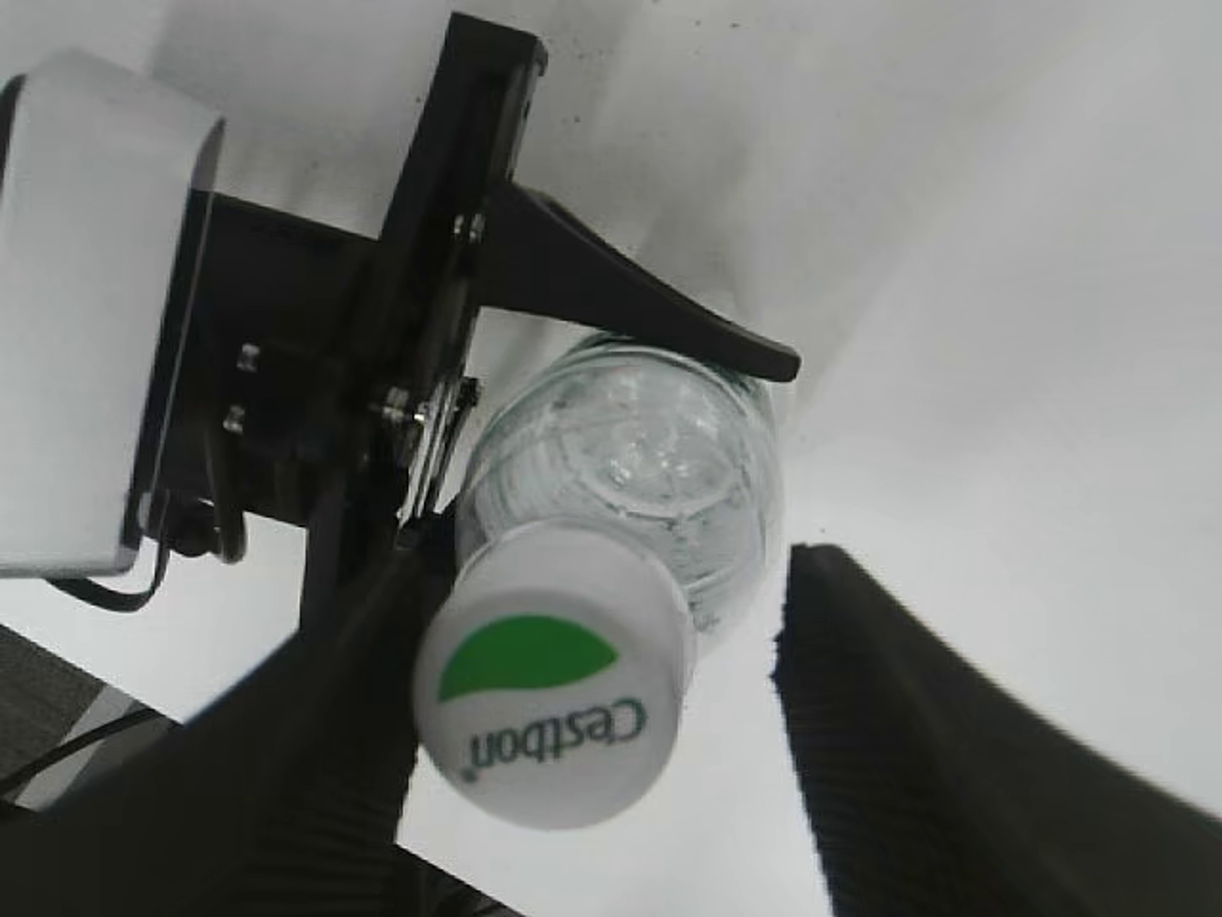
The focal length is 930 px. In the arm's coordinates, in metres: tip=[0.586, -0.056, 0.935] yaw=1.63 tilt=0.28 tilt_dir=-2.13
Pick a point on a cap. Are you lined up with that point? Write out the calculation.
Cap: at (556, 673)
Where the gripper would land: (606, 620)
Offset right in the picture: about -0.003 m
Offset up in the picture: about 0.000 m
Picture right, in the arm's axes = (cos(yaw), sin(yaw)) = (cos(1.63), sin(1.63)) = (-0.059, 0.998)
Picture up, in the arm's axes = (-sin(yaw), cos(yaw)) = (-0.998, -0.059)
Move = offset right * picture right + offset up * picture up = -0.003 * (-0.059, 0.998) + 0.000 * (-0.998, -0.059) = (0.000, -0.003) m
New position = tip + move = (0.586, -0.056) + (0.000, -0.003) = (0.586, -0.059) m
Distance to move = sqrt(0.000^2 + (-0.003)^2) = 0.003 m
Lined up (within 0.02 m)? 0.003 < 0.02, so yes
